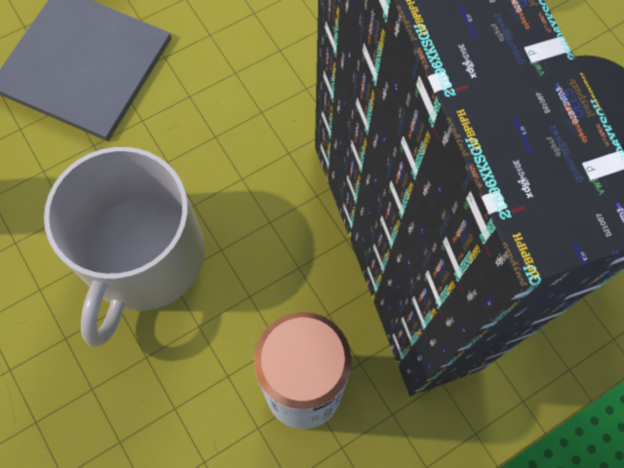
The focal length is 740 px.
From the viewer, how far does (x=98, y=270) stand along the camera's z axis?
55.3cm

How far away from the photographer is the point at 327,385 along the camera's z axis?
397 mm

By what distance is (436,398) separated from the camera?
52.7 centimetres

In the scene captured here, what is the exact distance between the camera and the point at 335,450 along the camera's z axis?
0.515 metres

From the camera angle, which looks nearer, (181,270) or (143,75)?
(181,270)

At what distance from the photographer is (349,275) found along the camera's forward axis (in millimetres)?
557

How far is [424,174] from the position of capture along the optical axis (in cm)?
31.9

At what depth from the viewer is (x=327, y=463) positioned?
1.680 feet

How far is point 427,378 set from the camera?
1.466 ft

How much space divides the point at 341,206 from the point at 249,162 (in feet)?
0.284

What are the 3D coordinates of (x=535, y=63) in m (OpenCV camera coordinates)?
(0.084, -0.064, 0.277)

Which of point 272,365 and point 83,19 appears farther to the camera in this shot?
point 83,19

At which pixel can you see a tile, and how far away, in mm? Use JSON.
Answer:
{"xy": [81, 64], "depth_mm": 604}

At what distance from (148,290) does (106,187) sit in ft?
0.284

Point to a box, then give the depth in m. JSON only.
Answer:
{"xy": [470, 175], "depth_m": 0.264}

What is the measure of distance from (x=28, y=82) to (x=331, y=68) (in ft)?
0.938

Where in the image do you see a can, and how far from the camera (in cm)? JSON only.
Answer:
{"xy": [302, 369], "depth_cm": 40.0}

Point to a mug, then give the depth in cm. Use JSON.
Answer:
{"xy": [124, 233], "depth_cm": 56.2}

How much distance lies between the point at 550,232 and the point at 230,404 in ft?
1.074

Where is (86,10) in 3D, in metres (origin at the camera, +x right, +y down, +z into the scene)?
(-0.186, -0.184, 0.621)
